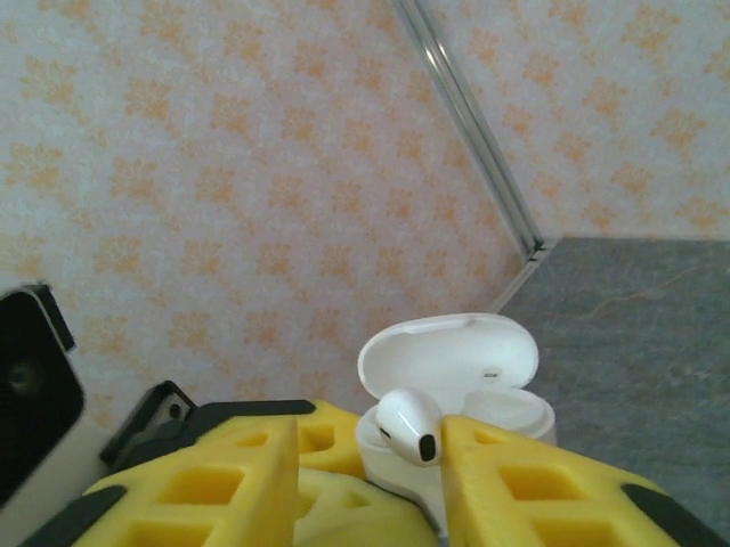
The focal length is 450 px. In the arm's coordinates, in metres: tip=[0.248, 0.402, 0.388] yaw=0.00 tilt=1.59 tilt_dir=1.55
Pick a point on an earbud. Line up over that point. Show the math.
Earbud: at (406, 415)
Where the gripper would land: (395, 466)
Offset right in the image ≈ 0.009 m
Offset up in the image ≈ 0.001 m
Image right, in the arm's axes = (cos(yaw), sin(yaw)) = (cos(0.00), sin(0.00)) = (1.000, 0.000)
Image up, in the arm's axes = (-sin(yaw), cos(yaw)) = (0.000, 1.000)
Move = offset right · image right + offset up · image up = 0.009 · (1.000, 0.000) + 0.001 · (0.000, 1.000) = (0.009, 0.001) m
Target = tip + move = (0.248, 0.402) + (0.009, 0.001) = (0.257, 0.403) m
Length of the move = √(0.009² + 0.001²) = 0.009 m
Lined up to begin with (within 0.02 m)? 0.009 < 0.02, so yes
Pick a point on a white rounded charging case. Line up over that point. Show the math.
White rounded charging case: at (472, 361)
Where the gripper would land: (395, 466)
Offset right in the image ≈ 0.023 m
Offset up in the image ≈ 0.025 m
Image right, in the arm's axes = (cos(yaw), sin(yaw)) = (cos(0.00), sin(0.00)) = (1.000, 0.000)
Image up, in the arm's axes = (-sin(yaw), cos(yaw)) = (0.000, 1.000)
Move = offset right · image right + offset up · image up = 0.023 · (1.000, 0.000) + 0.025 · (0.000, 1.000) = (0.023, 0.025) m
Target = tip + move = (0.248, 0.402) + (0.023, 0.025) = (0.271, 0.427) m
Length of the move = √(0.023² + 0.025²) = 0.034 m
Lined up to begin with (within 0.02 m)? 0.034 ≥ 0.02, so no
